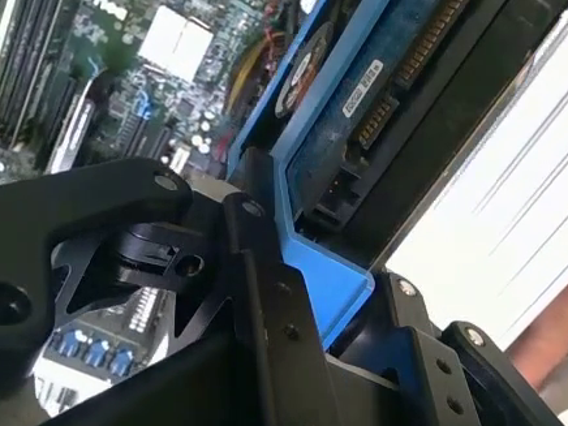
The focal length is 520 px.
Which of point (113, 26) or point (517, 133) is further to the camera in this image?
point (517, 133)

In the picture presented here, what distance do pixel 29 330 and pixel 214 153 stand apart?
373 mm

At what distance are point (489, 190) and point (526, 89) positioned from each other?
0.095m

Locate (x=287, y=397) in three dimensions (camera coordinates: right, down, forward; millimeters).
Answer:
(0, 25, 69)

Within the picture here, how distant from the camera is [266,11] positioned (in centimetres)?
38.5

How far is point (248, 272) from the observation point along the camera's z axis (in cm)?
9.0

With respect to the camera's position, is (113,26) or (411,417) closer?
(411,417)

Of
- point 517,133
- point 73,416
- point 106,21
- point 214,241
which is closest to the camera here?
point 73,416

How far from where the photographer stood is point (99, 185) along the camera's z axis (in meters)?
0.095

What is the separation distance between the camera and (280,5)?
384 mm

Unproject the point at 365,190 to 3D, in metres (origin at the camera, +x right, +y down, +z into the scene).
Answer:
(0.020, -0.005, 0.126)

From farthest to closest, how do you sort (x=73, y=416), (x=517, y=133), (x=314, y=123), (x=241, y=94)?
1. (x=517, y=133)
2. (x=241, y=94)
3. (x=314, y=123)
4. (x=73, y=416)

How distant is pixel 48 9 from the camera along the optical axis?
15.00 inches

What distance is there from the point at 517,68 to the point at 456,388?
0.235ft

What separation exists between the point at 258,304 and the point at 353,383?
0.022 m

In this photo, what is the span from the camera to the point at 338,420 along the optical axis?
0.228ft

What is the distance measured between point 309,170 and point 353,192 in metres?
0.017

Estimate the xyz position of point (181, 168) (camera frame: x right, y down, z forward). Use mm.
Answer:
(-86, -37, 434)

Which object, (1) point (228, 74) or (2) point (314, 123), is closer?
(2) point (314, 123)

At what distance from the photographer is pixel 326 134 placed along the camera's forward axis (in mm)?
140

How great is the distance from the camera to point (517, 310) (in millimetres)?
543

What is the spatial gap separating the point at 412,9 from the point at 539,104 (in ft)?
1.211

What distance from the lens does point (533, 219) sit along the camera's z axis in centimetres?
49.1
